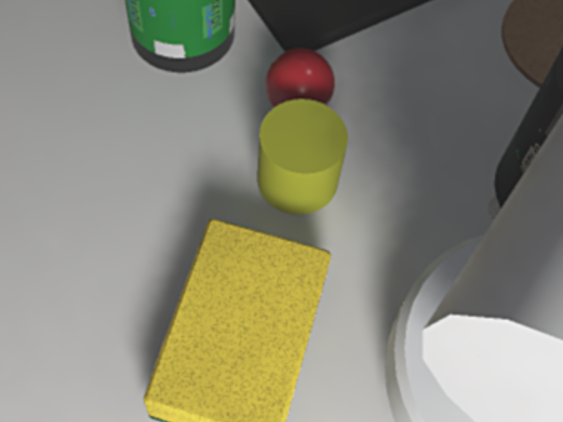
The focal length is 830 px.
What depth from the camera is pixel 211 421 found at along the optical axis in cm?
37.1

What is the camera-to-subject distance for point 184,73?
1.625ft

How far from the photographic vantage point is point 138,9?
0.456m

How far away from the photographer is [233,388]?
0.378m

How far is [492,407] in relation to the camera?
314 millimetres

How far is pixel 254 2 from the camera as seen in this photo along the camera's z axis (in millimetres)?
513

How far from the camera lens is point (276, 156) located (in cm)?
41.9

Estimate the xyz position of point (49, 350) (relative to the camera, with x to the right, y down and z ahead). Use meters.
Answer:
(-0.117, 0.070, 0.411)

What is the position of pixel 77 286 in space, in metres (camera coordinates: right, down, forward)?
(-0.107, 0.040, 0.427)

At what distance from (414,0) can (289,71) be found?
0.116 metres

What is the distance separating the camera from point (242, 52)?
50.5 cm

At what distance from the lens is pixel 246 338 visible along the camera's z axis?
39.0 centimetres

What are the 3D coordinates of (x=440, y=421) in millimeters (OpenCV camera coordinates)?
(69, 92, 371)
